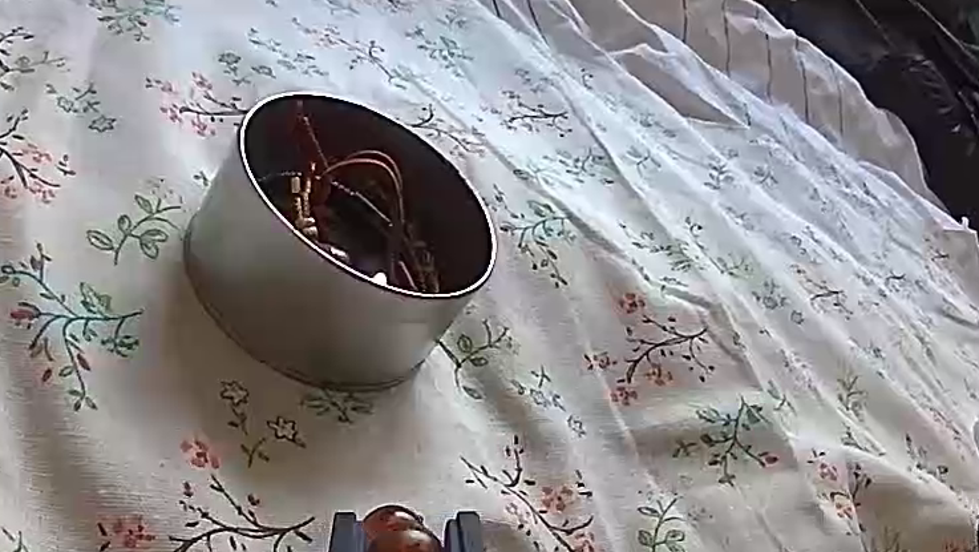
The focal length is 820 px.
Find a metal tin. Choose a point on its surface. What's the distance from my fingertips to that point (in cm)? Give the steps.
Where the fingertips would meet: at (389, 547), depth ~ 13.1 cm
Metal tin: at (320, 322), depth ~ 25.0 cm
Forward = object depth - fingertip depth = 25.0 - 13.1 = 11.9 cm
Right of the fingertips ~ -2.1 cm
Down from the fingertips ~ -3.8 cm
Distance = sqrt(forward**2 + right**2 + down**2) = sqrt(11.9**2 + (-2.1)**2 + (-3.8)**2) = 12.7 cm
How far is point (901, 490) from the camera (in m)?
0.320
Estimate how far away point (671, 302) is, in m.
0.349
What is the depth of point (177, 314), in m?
0.253
